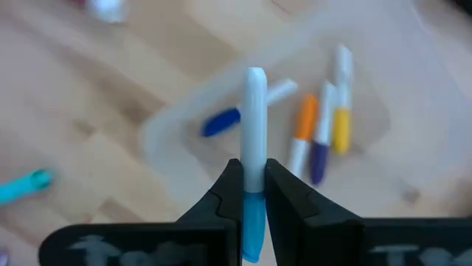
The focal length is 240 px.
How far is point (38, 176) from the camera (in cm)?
21.1
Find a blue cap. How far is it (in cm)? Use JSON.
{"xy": [254, 200], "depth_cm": 10.0}
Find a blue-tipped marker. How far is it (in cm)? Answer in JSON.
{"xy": [223, 120], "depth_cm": 20.7}
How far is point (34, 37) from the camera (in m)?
0.210
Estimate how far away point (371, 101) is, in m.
0.209
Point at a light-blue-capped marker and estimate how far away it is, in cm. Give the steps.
Pixel: (35, 182)
Opposite edges: (21, 177), (28, 195)
Apparent span = sqrt((28 - 21)^2 + (195 - 177)^2) = 19 px
True span: about 1.7 cm
Depth = focal length * true span / apparent span = 240 * 1.7 / 19 = 21.5 cm
